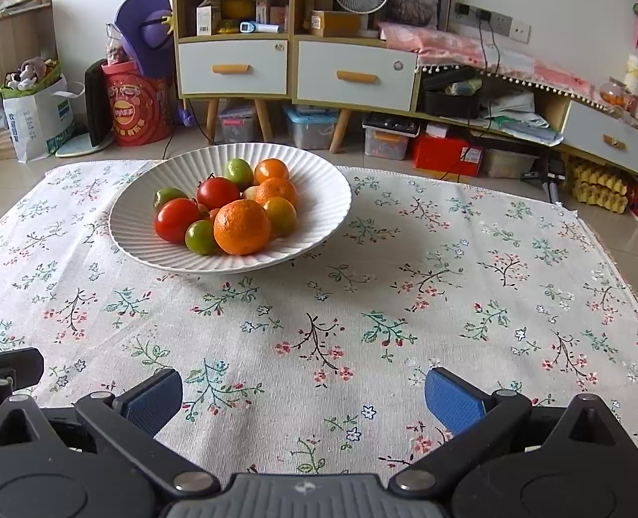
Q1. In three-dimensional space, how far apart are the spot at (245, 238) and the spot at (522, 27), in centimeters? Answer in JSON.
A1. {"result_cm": 146.4}

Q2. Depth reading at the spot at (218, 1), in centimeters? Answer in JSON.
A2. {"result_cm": 101.6}

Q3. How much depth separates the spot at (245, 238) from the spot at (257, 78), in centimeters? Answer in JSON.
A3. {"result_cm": 83.5}

